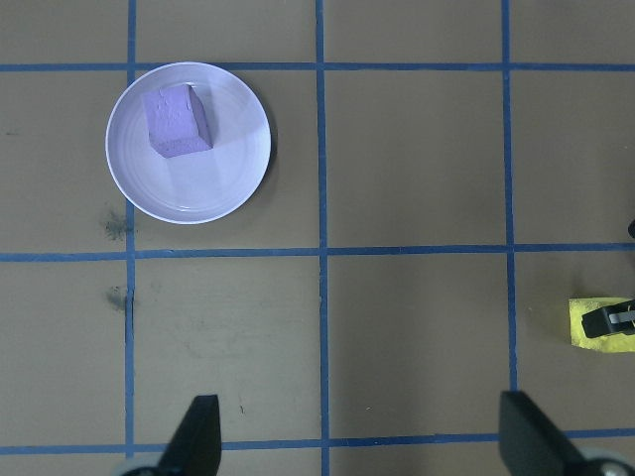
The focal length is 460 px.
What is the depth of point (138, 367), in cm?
56.8
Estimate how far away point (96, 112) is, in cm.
58.1
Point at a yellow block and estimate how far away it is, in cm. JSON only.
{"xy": [618, 342], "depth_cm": 51.8}
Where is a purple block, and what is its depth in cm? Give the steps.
Pixel: (175, 113)
Opposite edges: (169, 87), (182, 153)
Apparent span = √((182 - 169)² + (153 - 87)²) = 67 px
True span ≈ 7.8 cm
Distance from the camera = focal length · true span / apparent span = 460 · 7.8 / 67 = 53.6 cm
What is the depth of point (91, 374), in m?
0.566
